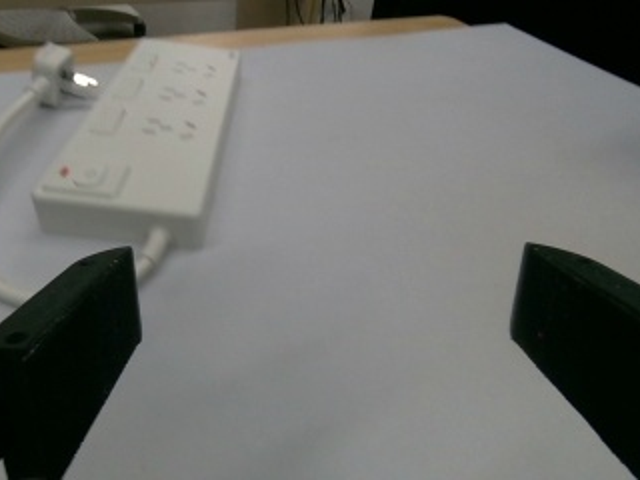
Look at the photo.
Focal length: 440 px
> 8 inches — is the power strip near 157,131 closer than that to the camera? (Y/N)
N.
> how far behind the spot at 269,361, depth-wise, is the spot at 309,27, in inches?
~14.6 inches.
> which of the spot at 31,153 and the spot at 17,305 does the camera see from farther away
The spot at 31,153.
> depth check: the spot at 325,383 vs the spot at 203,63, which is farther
The spot at 203,63.
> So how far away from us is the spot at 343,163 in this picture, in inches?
~12.5 inches.
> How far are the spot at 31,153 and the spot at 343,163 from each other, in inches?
~8.3 inches.
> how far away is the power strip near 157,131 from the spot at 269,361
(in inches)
~6.3 inches.
